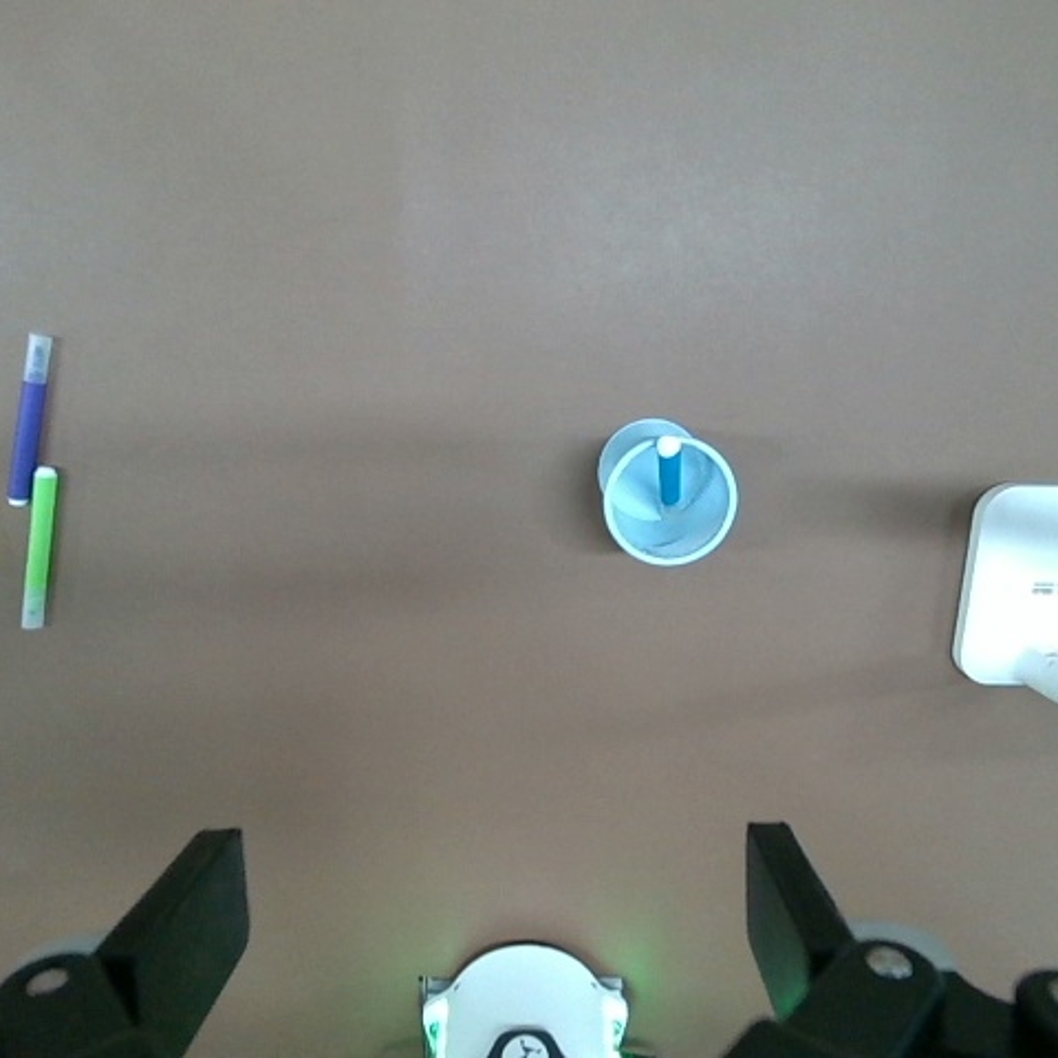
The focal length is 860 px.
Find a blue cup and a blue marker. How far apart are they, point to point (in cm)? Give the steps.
Blue cup: pixel (666, 534), depth ≈ 63.4 cm
Blue marker: pixel (40, 347), depth ≈ 62.6 cm
Gap across the image ≈ 48.4 cm
Depth gap = 63.4 - 62.6 = 0.8 cm
Distance = sqrt(gap across the image^2 + depth gap^2) = sqrt(48.4^2 + 0.8^2) = 48.4 cm
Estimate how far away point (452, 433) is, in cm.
65.7
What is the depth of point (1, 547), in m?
0.670
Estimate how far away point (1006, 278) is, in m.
0.638
